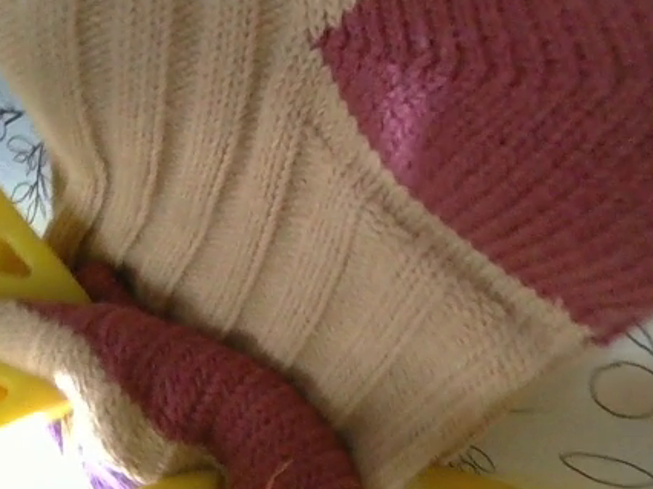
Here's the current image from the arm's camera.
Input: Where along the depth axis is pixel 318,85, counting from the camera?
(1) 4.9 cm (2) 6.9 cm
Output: (2)
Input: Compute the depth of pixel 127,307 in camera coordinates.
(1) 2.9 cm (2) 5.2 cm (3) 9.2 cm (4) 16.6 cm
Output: (3)
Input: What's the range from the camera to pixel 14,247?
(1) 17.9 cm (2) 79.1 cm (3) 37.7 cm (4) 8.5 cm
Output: (4)
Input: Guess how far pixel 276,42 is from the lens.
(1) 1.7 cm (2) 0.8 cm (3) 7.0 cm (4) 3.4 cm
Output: (3)
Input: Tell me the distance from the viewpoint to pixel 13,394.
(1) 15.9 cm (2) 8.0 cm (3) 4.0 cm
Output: (2)
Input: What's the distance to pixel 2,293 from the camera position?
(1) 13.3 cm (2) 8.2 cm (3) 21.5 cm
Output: (2)
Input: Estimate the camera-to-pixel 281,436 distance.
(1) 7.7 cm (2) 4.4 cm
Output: (1)
